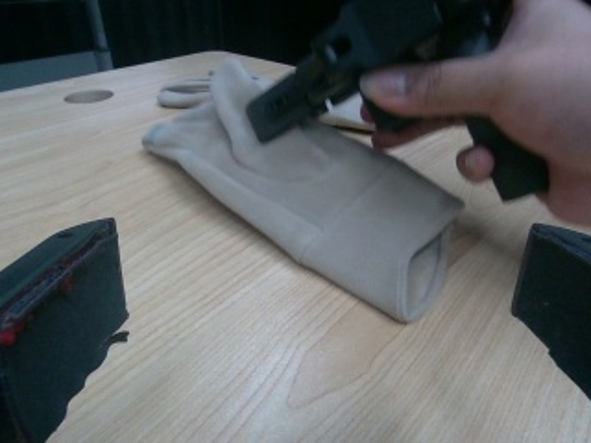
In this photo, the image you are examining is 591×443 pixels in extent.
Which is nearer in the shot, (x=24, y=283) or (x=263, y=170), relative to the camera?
(x=24, y=283)

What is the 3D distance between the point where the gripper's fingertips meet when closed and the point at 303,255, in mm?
86

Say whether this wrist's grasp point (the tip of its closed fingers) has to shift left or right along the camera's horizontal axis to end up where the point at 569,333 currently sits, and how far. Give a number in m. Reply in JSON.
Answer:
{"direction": "right", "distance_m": 0.046}

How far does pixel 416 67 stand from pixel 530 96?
4.6cm

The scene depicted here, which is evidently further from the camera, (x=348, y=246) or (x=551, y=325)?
(x=348, y=246)

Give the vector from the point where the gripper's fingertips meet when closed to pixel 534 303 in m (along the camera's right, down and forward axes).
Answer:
(0.044, 0.009, -0.029)

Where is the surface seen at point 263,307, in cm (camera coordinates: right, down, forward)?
(-1.5, 3.8, 17.8)

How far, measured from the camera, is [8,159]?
292 millimetres

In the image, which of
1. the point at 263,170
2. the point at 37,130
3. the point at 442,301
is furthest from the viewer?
the point at 37,130

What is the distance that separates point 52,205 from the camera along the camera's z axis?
0.241 meters

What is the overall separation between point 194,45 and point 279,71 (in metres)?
1.145

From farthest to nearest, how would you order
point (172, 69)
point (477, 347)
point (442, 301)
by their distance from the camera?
point (172, 69) → point (442, 301) → point (477, 347)

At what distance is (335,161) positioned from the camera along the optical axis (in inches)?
8.37

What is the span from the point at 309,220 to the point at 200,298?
67mm

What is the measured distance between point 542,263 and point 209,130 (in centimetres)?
21.3

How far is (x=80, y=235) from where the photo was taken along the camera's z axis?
0.264 ft

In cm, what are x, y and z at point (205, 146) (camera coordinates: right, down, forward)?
(-5.7, -4.7, 25.2)

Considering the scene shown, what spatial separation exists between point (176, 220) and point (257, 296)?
3.11 inches

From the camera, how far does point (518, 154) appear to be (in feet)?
0.571

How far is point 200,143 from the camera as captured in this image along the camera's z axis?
10.07 inches

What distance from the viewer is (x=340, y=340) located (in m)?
0.165

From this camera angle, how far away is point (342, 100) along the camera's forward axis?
204 mm

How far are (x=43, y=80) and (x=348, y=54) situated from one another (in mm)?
1730

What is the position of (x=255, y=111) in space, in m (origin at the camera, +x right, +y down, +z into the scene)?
(-0.022, -0.060, 0.220)

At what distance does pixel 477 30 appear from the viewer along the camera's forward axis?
166mm

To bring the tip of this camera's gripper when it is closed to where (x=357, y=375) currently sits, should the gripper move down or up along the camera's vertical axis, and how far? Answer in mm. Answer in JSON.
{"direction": "down", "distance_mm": 50}

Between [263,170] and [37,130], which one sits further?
[37,130]
